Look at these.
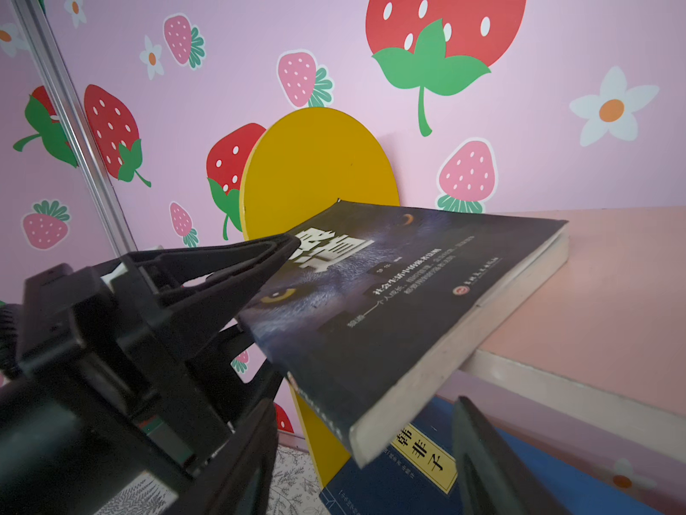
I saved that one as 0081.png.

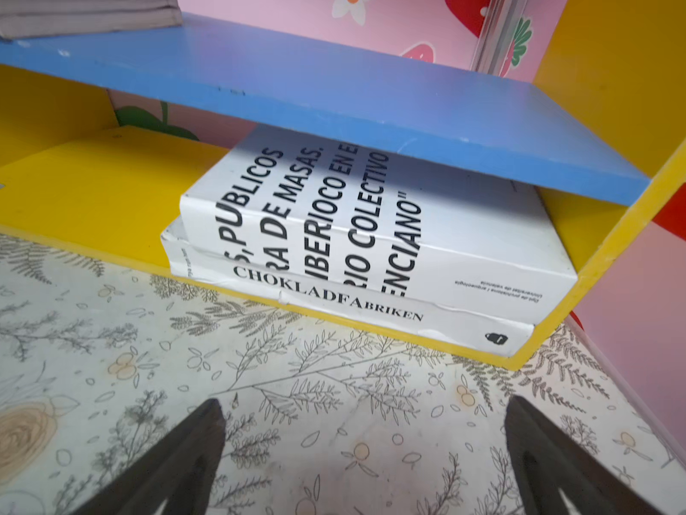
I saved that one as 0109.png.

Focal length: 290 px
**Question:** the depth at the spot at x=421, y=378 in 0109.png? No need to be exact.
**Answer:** 20 cm

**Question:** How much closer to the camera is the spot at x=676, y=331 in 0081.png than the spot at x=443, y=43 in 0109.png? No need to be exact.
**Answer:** 31 cm

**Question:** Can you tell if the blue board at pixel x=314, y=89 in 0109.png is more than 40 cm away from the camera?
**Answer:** no

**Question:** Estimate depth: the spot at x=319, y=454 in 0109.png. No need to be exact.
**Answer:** 16 cm

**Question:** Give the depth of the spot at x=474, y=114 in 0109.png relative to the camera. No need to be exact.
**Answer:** 16 cm

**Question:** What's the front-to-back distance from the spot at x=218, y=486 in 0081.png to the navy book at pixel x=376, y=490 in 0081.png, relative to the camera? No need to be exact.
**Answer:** 24 cm

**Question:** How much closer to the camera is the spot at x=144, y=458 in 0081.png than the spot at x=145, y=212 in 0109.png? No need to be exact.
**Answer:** 17 cm

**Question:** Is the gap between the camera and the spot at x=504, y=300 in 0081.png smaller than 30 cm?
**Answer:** yes

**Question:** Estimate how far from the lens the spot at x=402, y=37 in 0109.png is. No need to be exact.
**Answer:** 39 cm

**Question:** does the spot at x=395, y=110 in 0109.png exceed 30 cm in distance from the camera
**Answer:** no

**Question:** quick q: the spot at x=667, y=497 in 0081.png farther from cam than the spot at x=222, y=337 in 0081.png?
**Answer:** yes

